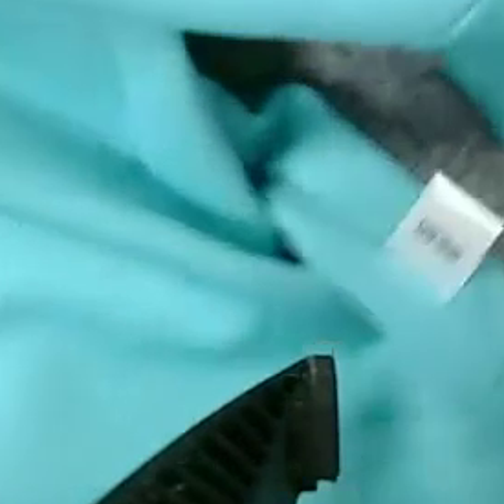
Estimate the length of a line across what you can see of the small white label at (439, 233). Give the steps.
True size ~ 1.7 cm
Edge pixels: (409, 211), (481, 265)
Size in pixels = sqrt((481 - 409)**2 + (265 - 211)**2) = 90 px
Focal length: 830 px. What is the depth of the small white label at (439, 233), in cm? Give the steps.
Depth = focal length * true size / size in pixels = 830 * 1.7 / 90 = 15.7 cm
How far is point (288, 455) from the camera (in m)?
0.116
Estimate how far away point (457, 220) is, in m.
0.150
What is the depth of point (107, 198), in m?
0.149
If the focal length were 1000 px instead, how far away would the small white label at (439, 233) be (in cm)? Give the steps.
Depth = focal length * true size / size in pixels = 1000 * 1.7 / 90 = 18.9 cm
